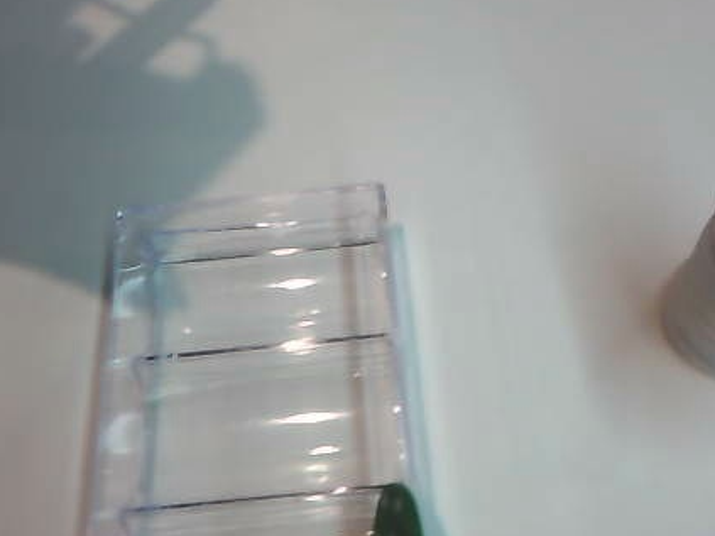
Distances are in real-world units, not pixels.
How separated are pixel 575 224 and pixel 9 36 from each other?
21.5 centimetres

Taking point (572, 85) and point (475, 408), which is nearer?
point (475, 408)

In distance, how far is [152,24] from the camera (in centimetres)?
28.7

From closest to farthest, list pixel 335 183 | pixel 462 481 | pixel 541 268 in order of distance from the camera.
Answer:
pixel 462 481, pixel 541 268, pixel 335 183

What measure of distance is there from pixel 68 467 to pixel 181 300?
2.18 inches

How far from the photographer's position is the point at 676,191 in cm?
23.1

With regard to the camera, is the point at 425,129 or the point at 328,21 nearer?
the point at 425,129

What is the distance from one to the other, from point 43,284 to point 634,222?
0.586ft

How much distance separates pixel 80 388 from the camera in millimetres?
219

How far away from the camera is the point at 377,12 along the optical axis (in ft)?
0.916

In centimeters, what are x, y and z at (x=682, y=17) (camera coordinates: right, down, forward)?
(11.1, -8.5, 26.3)

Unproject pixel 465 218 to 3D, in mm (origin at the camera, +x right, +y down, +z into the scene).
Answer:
(33, -15, 234)

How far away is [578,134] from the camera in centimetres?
24.5

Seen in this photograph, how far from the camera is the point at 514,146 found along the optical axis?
245 millimetres

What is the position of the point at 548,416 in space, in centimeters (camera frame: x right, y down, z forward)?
(5.1, 3.9, 20.1)

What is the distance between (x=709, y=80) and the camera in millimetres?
250

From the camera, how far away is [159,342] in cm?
22.3

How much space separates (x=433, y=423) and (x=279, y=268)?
0.067 metres

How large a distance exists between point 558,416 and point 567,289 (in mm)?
38

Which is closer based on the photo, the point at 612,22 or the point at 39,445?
the point at 39,445

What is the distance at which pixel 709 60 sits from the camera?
254 mm

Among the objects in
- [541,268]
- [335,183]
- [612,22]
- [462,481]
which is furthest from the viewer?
[612,22]

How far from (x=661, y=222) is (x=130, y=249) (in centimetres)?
16.1
